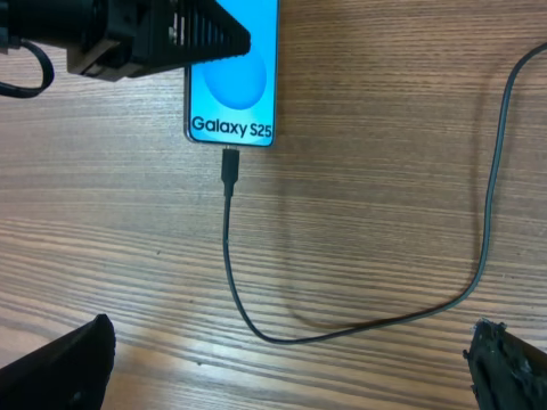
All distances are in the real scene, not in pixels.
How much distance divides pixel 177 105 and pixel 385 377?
28.4 centimetres

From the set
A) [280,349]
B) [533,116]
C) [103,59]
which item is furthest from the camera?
[280,349]

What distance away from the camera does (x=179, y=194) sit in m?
0.327

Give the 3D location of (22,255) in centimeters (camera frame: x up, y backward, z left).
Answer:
(-5.2, -39.3, 25.9)

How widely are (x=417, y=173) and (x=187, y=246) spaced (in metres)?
0.203

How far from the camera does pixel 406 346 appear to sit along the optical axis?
28.7 centimetres

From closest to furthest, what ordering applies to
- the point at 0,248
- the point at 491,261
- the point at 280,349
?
1. the point at 491,261
2. the point at 280,349
3. the point at 0,248

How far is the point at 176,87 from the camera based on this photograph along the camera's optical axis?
1.031ft

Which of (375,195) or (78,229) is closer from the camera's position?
(375,195)

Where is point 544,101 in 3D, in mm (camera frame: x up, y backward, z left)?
(69, -236, -181)

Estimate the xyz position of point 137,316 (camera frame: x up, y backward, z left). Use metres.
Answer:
(-0.107, -0.361, 0.130)

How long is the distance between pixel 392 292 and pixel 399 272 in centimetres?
1.7

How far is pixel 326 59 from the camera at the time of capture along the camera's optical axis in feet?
0.901

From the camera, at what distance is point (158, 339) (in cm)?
35.7

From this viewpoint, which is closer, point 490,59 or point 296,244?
point 490,59

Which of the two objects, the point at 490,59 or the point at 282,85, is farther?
the point at 282,85

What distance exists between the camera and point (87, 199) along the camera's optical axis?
0.358 m

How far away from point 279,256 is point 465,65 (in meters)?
0.198

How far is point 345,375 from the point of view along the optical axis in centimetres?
30.6

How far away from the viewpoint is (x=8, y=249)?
0.397m

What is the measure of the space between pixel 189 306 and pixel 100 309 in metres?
0.100

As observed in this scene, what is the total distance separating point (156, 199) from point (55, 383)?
10.65 inches

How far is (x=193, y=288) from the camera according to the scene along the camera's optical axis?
33.8 cm
